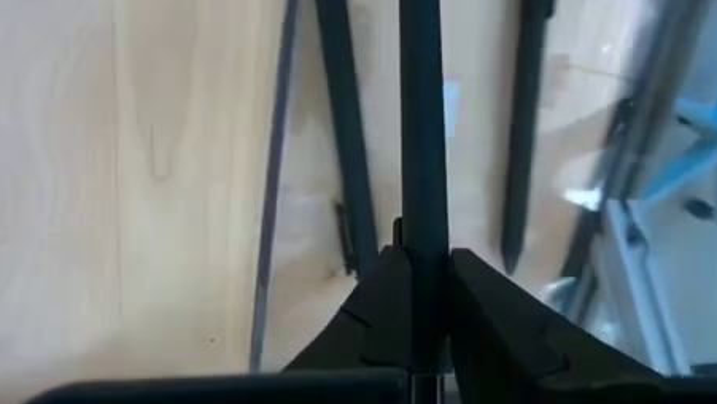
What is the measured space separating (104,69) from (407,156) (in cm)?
10.2

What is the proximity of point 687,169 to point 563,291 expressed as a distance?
80 millimetres

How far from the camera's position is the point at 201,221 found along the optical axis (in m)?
0.180

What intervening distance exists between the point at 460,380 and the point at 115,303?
142 millimetres

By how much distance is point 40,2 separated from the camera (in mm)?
141

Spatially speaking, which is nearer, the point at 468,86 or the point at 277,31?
the point at 277,31

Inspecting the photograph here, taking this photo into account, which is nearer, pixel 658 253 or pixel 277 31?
pixel 277 31

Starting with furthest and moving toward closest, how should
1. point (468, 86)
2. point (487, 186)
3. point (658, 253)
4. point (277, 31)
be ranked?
point (658, 253)
point (487, 186)
point (468, 86)
point (277, 31)

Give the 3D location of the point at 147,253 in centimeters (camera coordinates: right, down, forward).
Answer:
(-7.2, 1.8, 18.0)

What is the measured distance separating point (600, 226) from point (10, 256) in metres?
0.226

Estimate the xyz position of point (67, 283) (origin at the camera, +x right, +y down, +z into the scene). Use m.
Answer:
(-0.097, 0.027, 0.177)

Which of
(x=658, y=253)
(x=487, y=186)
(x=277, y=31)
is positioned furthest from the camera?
(x=658, y=253)

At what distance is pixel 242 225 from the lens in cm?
18.5

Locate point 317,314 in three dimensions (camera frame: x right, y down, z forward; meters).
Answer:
(-0.016, 0.045, 0.208)

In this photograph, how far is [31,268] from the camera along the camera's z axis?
17.1cm

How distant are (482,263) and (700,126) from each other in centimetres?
18.3

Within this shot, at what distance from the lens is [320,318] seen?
0.209 m

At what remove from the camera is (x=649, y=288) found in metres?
0.213

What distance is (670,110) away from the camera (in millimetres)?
212

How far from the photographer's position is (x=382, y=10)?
16.4cm

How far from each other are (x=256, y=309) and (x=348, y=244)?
0.043 meters

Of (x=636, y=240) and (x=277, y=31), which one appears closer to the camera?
(x=277, y=31)

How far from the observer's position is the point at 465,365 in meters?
0.081
